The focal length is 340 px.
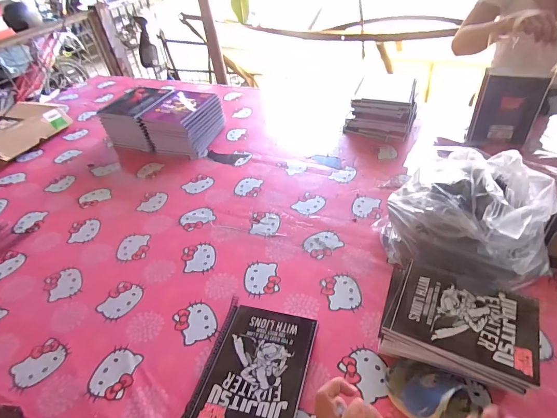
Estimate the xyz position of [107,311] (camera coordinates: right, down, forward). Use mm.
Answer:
(-328, 198, 700)

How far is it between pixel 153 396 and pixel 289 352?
0.23 m

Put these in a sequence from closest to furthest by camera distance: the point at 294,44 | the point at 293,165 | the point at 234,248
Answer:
1. the point at 234,248
2. the point at 293,165
3. the point at 294,44

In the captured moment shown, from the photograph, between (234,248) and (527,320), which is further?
(234,248)

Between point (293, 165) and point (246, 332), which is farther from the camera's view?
point (293, 165)

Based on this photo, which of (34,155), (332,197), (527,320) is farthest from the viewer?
(34,155)

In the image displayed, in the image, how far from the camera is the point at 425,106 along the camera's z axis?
5.720 ft

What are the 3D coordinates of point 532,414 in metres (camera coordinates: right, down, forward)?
(0.371, 0.299, 0.468)

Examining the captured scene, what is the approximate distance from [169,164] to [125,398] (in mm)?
678

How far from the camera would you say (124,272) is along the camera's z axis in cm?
76.7

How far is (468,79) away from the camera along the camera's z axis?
158.3 centimetres

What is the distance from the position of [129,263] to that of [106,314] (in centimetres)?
12.3

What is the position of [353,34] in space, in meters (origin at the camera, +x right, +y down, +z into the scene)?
(0.375, -0.866, 1.682)

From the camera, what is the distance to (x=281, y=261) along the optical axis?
2.434ft

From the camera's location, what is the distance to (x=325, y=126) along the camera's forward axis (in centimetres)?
119.9

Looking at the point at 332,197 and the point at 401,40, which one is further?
the point at 401,40

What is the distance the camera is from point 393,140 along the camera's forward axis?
1.05m

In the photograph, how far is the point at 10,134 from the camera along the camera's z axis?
3.885 feet

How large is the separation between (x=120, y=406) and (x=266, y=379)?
23.0cm

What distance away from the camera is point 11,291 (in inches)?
30.71

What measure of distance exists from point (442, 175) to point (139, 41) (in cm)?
189.6

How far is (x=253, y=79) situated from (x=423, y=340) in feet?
6.20

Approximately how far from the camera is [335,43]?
1773 mm
